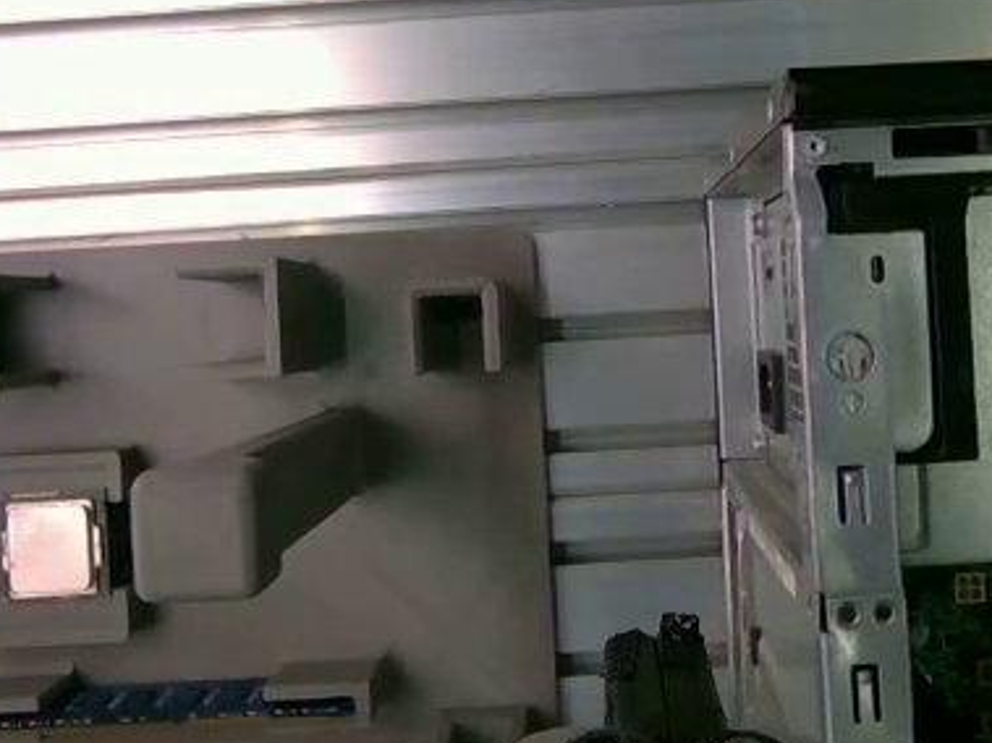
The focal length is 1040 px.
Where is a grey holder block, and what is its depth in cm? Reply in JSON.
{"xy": [215, 519], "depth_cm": 22.6}
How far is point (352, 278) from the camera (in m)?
0.371
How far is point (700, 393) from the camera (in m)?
0.373
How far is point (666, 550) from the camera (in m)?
0.371
